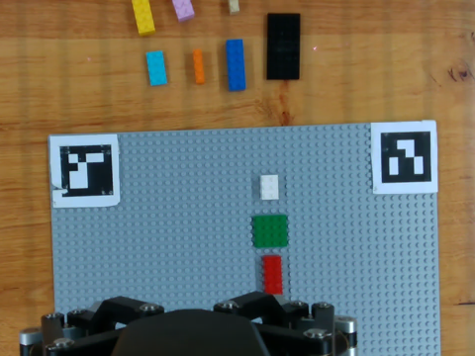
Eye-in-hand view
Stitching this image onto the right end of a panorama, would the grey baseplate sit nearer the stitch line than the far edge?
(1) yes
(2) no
1
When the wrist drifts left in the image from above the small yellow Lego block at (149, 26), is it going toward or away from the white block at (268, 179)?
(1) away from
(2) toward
1
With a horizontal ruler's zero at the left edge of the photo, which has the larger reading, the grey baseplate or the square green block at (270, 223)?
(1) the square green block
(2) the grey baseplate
1
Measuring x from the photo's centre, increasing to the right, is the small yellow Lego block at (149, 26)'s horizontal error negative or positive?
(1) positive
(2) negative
2
